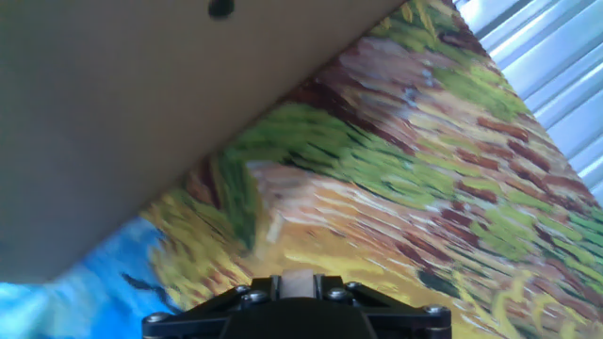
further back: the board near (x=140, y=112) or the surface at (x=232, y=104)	The surface at (x=232, y=104)
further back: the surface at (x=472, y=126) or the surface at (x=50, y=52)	The surface at (x=472, y=126)
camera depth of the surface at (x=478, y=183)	460 mm
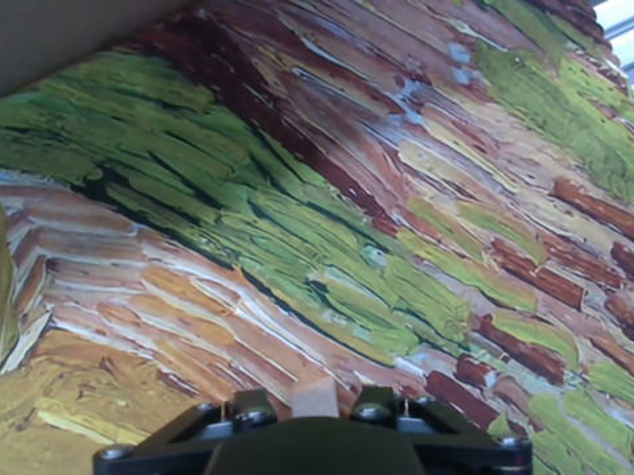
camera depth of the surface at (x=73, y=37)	264 mm
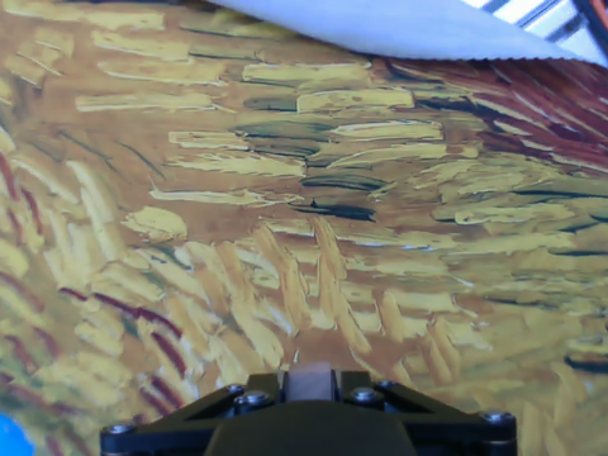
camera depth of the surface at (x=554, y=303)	356 mm
